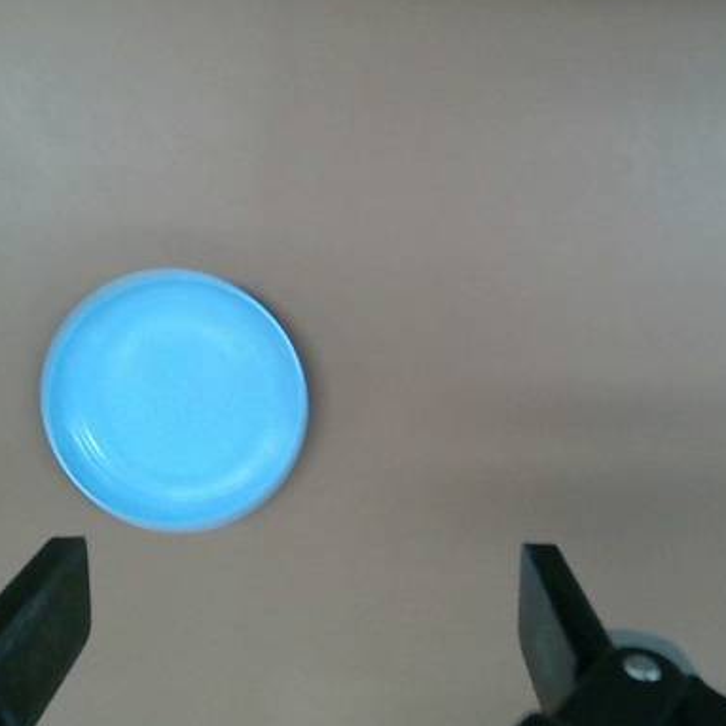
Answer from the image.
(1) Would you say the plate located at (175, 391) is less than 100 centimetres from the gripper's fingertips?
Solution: yes
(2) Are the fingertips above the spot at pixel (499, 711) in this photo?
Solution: yes
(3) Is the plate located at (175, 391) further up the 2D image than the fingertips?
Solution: yes
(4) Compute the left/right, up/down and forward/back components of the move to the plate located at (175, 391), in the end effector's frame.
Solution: 12.9 centimetres left / 6.7 centimetres down / 40.5 centimetres forward
